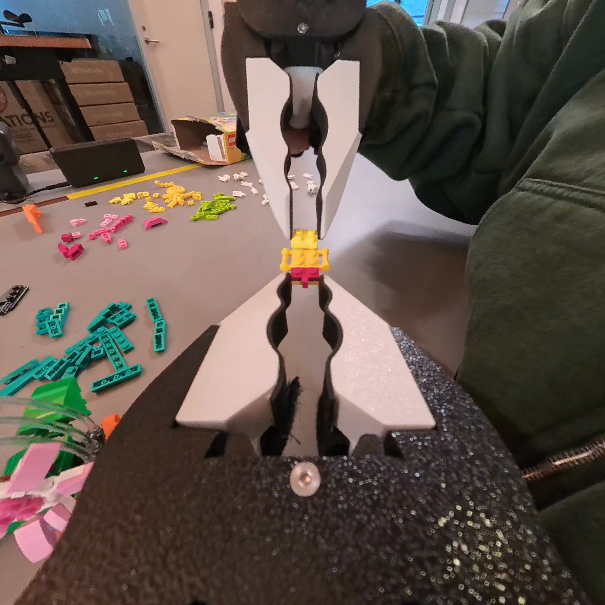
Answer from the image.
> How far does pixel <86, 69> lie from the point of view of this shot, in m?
About 2.714 m.
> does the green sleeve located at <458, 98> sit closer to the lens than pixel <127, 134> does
Yes.
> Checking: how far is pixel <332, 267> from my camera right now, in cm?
It's 30.2 cm away.
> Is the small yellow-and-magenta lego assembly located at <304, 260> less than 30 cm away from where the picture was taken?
Yes.
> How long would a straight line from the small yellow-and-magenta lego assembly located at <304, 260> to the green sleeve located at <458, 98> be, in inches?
Around 8.8 in.
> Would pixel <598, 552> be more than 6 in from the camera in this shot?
No.
